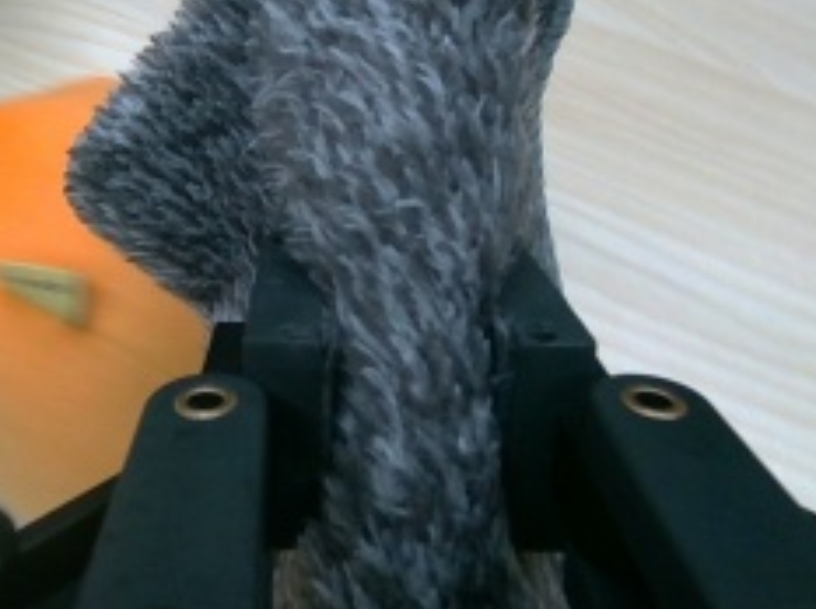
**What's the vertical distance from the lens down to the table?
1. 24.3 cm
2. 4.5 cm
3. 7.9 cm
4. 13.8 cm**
1

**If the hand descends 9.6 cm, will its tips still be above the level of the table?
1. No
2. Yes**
2

